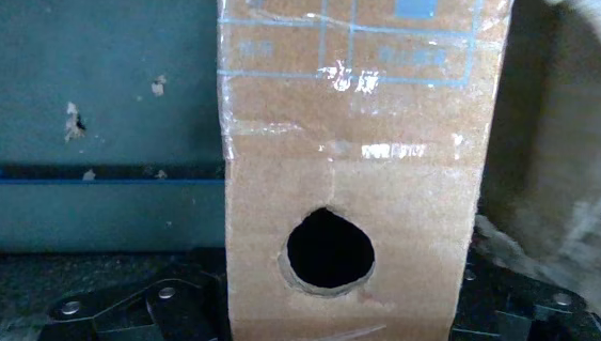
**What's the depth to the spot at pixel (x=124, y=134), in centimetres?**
24.7 cm.

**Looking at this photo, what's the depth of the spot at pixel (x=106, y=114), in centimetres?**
24.4 cm, roughly.

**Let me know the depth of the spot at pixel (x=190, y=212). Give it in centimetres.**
I'd estimate 24.4 cm.

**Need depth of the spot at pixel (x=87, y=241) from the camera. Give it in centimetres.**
About 24.2 cm.

